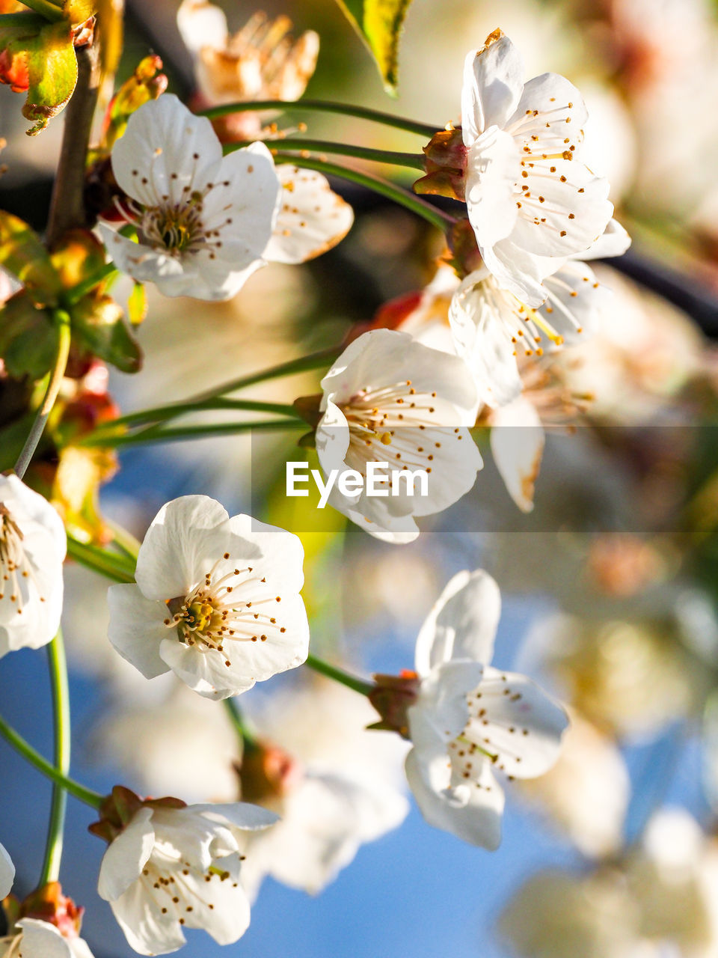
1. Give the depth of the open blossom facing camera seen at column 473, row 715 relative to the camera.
14.6cm
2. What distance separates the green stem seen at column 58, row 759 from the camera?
13.6cm
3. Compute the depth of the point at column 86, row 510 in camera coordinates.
14.0cm
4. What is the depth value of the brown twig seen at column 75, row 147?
12.9cm
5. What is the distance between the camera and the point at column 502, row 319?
13.0cm
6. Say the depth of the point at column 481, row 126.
12.1cm
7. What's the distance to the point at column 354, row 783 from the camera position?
18.0cm
